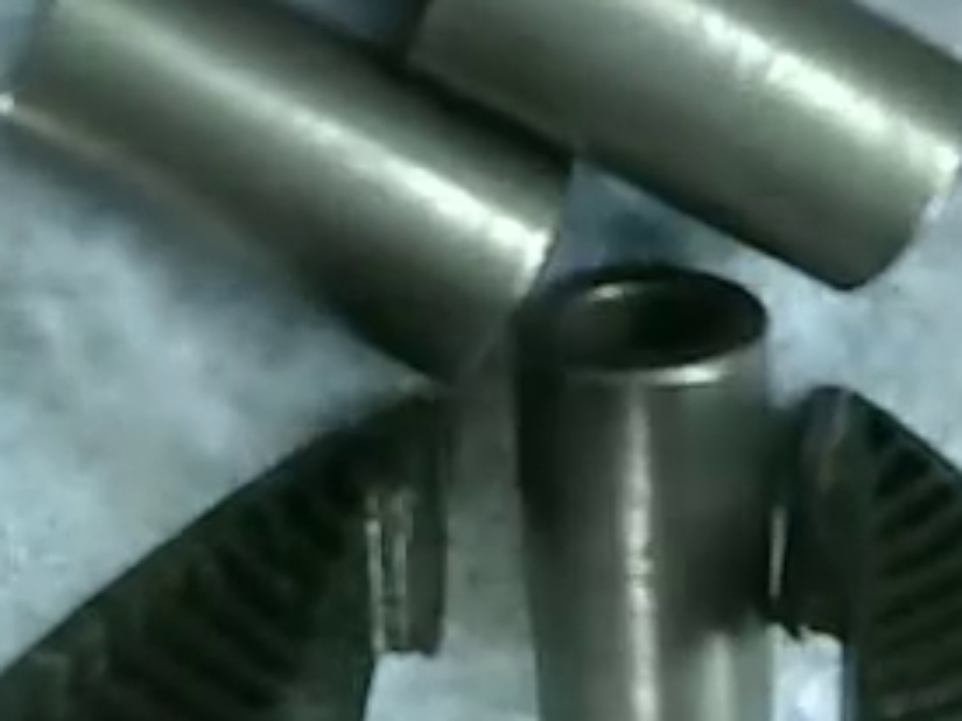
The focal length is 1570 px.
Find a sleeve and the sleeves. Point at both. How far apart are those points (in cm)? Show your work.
Sleeve: at (645, 621), depth ≈ 10.6 cm
Sleeves: at (694, 57), depth ≈ 9.6 cm
Difference across the image ≈ 3.7 cm
Depth difference = 10.6 - 9.6 = 1.0 cm
Straight-line distance = √(difference across the image² + depth difference²) = √(3.7² + 1.0²) = 3.8 cm
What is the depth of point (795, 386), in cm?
12.0
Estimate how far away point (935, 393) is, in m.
0.120
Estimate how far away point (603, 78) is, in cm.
9.6
